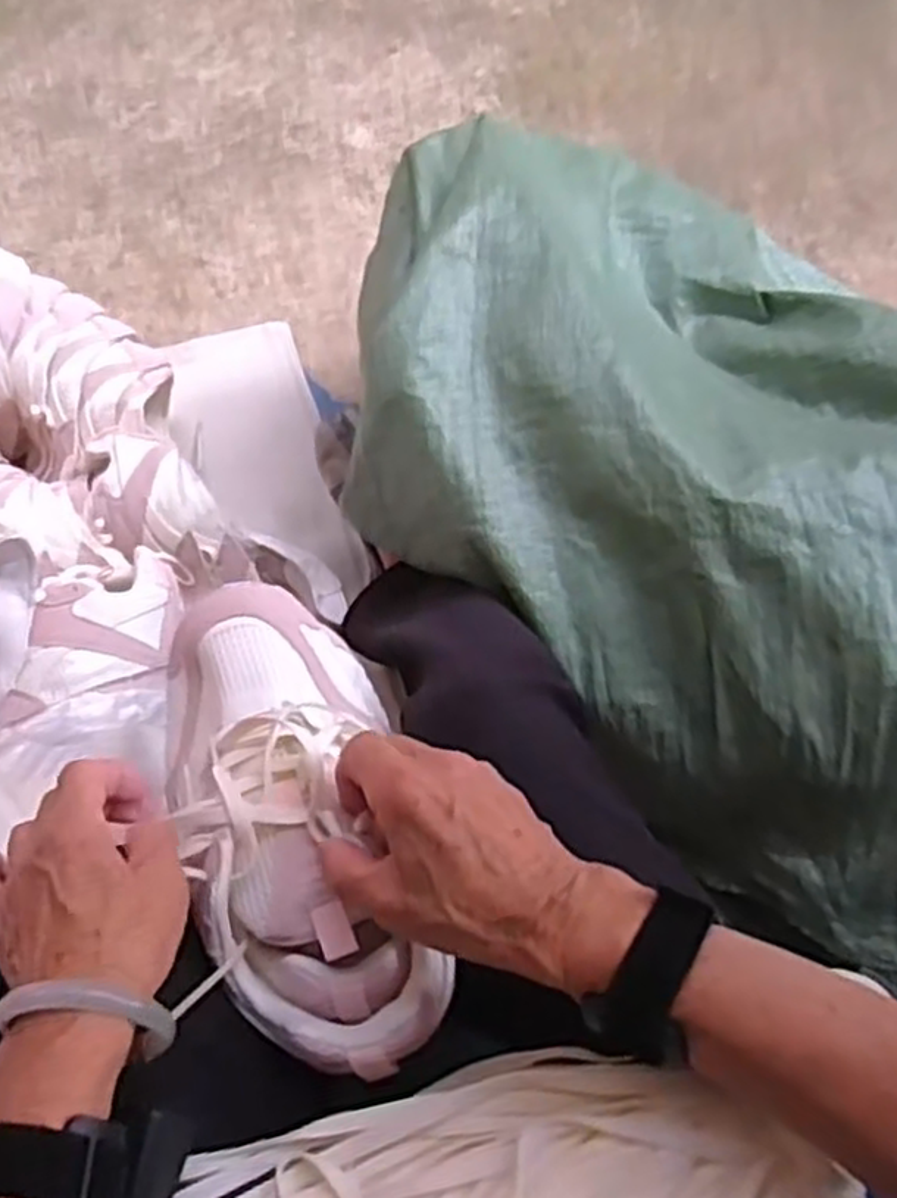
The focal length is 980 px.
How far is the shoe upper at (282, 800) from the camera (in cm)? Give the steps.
Endpoints: (231, 582), (366, 1081)
Real size: about 25.8 cm
Size in the image = sqrt((366 - 231)^2 + (1081 - 582)^2) = 517 px
Depth = focal length * real size / size in the image = 980 * 25.8 / 517 = 48.9 cm
